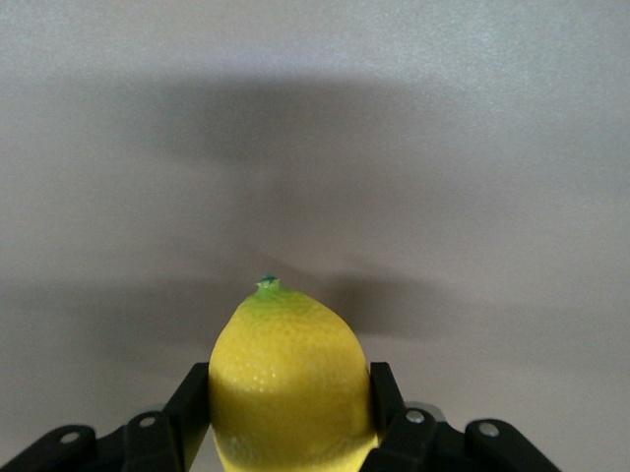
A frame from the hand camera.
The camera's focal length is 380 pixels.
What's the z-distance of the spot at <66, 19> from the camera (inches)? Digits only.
6.3
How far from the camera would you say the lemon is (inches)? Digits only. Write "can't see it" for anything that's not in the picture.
4.9
